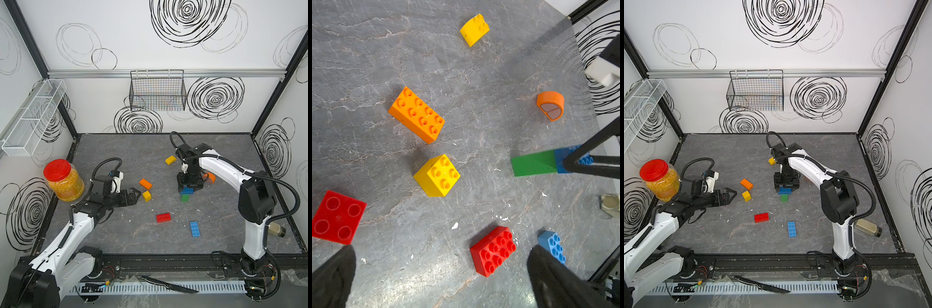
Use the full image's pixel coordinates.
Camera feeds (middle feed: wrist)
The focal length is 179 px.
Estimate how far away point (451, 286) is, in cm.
21.6
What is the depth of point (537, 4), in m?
0.52
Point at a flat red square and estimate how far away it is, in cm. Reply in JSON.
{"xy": [337, 217], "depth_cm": 13.7}
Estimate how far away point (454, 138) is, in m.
0.26
